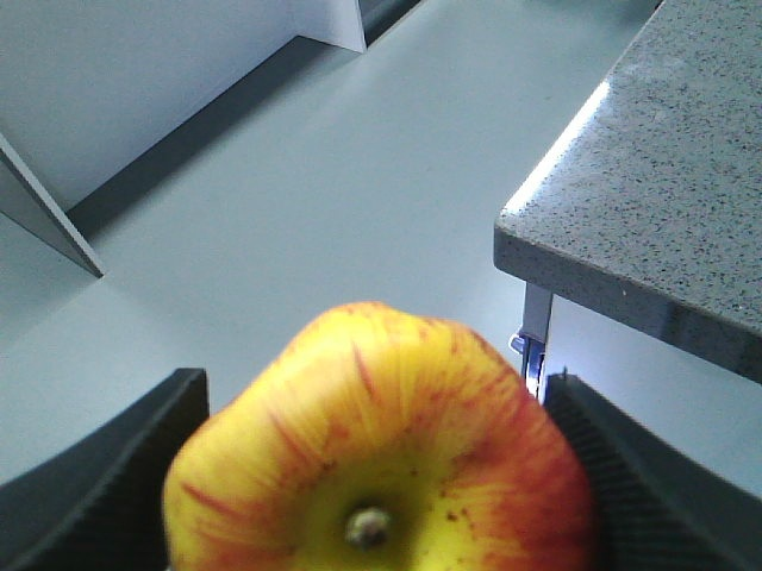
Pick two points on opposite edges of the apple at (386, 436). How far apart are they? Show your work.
True size: about 5.7 cm
Opposite edges: (192, 436), (562, 436)
Size in pixels = 562 - 192 = 370 px
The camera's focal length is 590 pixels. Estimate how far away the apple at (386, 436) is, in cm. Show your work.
Depth = focal length * true size / size in pixels = 590 * 5.7 / 370 = 9.1 cm
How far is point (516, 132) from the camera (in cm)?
167.8
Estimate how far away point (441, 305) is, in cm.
133.8
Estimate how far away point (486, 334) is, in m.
1.274
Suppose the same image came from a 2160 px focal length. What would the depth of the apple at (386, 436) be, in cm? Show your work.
Depth = focal length * true size / size in pixels = 2160 * 5.7 / 370 = 33.3 cm
